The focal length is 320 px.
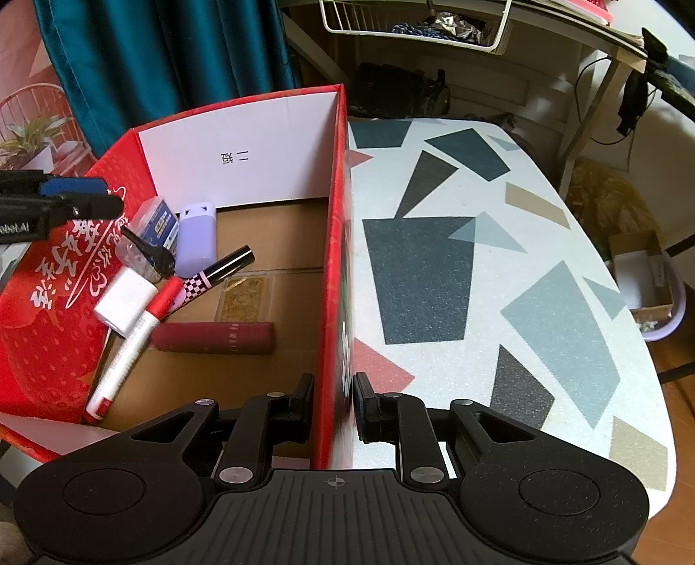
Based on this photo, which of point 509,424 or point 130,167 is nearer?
point 509,424

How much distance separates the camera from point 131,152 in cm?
26.3

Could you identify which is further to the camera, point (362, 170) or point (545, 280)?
point (362, 170)

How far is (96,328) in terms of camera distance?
0.749ft

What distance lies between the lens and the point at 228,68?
44.3cm

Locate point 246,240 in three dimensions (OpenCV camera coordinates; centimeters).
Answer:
(-9.1, -6.3, 31.0)

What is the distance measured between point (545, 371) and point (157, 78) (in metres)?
0.674

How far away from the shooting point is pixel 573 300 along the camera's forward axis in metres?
0.248

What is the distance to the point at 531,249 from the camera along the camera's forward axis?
288 millimetres

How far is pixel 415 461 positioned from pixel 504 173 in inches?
16.76

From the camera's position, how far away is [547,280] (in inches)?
10.38

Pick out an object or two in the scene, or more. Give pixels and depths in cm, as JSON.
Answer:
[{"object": "red-capped white marker", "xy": [130, 343], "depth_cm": 22.3}, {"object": "red cardboard box", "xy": [335, 243], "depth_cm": 12.0}, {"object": "white cube-shaped plastic charger", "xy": [123, 302], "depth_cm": 22.0}]

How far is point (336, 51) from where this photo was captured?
2.666ft

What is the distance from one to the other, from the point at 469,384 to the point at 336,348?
15.6 centimetres

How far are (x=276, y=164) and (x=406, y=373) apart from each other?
0.230 metres

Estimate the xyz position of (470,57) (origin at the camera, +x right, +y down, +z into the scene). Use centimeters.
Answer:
(43.2, -80.2, 76.4)

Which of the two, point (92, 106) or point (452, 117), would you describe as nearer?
point (92, 106)

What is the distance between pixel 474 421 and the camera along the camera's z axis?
7.6 cm
